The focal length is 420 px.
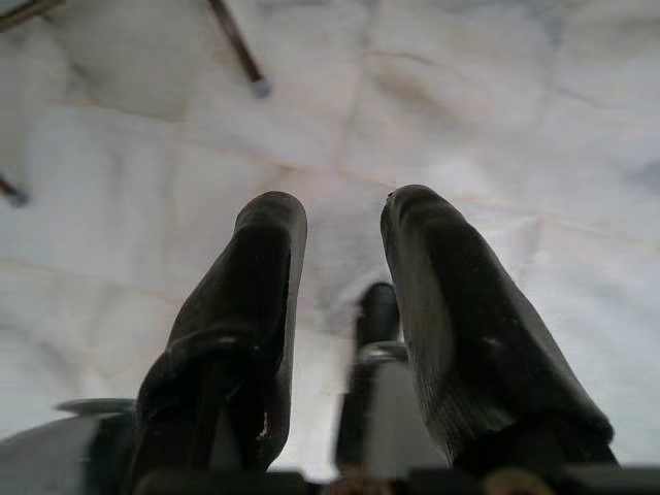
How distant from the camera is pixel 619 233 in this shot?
2.026ft

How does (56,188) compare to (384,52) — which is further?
(56,188)

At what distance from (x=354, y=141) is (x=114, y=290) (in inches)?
18.76

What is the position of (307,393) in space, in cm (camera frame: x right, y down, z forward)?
(-4.0, 24.4, 66.7)

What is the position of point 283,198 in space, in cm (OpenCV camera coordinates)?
(-1.1, -1.0, 9.6)

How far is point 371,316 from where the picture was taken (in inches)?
25.01

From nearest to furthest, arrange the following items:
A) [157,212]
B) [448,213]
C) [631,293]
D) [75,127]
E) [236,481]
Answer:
[236,481]
[448,213]
[631,293]
[157,212]
[75,127]

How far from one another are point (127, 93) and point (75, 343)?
0.483 m

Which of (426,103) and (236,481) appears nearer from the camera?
(236,481)

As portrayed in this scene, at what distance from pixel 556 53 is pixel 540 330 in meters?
0.710

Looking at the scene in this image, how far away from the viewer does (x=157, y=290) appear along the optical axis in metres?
0.694

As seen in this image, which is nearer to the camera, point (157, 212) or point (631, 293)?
point (631, 293)

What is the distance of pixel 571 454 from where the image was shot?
6.2 centimetres

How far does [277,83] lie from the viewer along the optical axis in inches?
26.91

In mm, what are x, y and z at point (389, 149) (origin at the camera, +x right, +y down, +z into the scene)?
(89, -145, 658)

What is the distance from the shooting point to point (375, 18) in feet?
2.186

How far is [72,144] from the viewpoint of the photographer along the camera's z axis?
32.54 inches

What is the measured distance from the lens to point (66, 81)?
0.857 meters

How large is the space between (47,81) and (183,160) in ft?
1.322

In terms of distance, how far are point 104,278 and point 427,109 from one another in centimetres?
61.1

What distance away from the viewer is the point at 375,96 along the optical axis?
2.173 ft

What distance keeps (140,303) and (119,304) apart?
42mm

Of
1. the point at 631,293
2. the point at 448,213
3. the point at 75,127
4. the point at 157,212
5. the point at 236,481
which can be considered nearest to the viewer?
the point at 236,481
